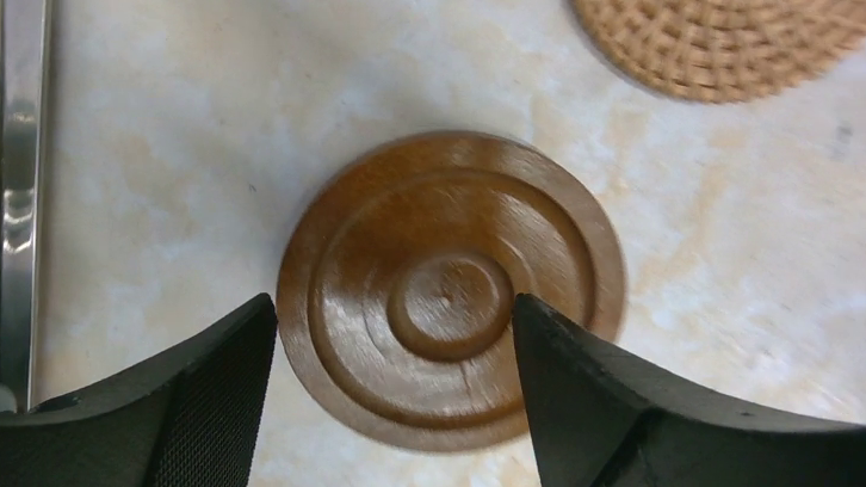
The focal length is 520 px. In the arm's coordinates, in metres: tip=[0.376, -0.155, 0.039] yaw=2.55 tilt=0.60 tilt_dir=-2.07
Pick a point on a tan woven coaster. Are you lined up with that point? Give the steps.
Tan woven coaster: pixel (724, 26)
Going straight down, the gripper lands at: (396, 290)
Gap right in the picture ≈ 0.090 m
Gap up in the picture ≈ 0.079 m
Picture right, in the arm's axes = (cos(yaw), sin(yaw)) = (cos(2.55), sin(2.55)) = (-0.830, 0.558)
Picture up, in the arm's axes = (-sin(yaw), cos(yaw)) = (-0.558, -0.830)
Move = gap right × picture right + gap up × picture up = 0.090 × (-0.830, 0.558) + 0.079 × (-0.558, -0.830) = (-0.119, -0.015) m
Target = tip + move = (0.376, -0.155) + (-0.119, -0.015) = (0.257, -0.170) m
Distance to move = √((-0.119)² + (-0.015)²) = 0.120 m
Lined up (within 0.02 m)? 0.120 ≥ 0.02, so no
